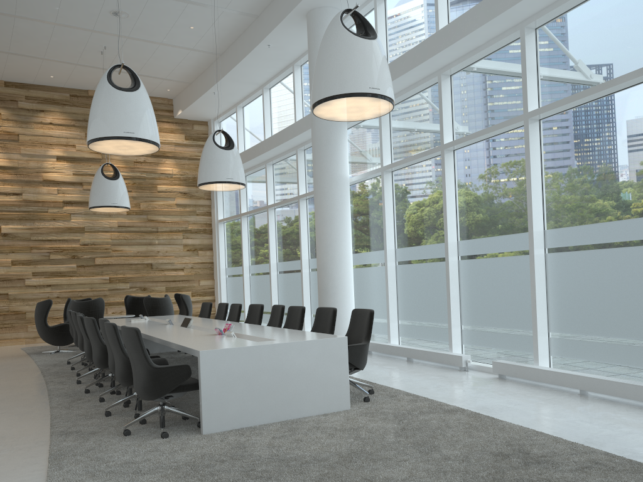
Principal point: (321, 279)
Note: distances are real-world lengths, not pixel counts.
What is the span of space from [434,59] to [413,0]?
71.0 inches

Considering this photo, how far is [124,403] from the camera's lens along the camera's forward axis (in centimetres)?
605

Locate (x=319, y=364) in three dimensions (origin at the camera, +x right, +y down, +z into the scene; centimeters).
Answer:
(-2, 82, 538)

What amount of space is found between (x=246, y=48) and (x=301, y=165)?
8.87 ft

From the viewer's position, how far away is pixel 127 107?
6.70 meters

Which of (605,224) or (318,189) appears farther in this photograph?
(318,189)

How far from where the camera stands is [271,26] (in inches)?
422

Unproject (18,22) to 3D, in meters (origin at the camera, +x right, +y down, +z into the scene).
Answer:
(-6.05, -5.12, 11.11)

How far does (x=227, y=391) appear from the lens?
4934mm

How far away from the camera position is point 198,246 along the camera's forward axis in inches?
639

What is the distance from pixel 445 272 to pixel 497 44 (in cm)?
317

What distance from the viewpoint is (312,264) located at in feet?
39.8

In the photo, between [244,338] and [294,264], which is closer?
[244,338]

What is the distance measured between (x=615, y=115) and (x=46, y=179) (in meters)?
13.4

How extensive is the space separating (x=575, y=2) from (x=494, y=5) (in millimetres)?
887

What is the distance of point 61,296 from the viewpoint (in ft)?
47.8

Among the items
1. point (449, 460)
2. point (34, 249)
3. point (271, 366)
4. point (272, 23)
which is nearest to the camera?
point (449, 460)

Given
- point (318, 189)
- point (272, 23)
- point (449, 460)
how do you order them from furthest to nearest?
point (272, 23) → point (318, 189) → point (449, 460)

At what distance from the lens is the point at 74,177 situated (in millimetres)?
14747

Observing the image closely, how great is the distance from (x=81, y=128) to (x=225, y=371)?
1241 cm

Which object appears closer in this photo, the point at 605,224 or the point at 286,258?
the point at 605,224

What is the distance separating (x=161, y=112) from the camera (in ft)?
51.9

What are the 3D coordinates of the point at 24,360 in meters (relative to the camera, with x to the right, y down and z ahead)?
(-5.75, 1.57, 10.78)
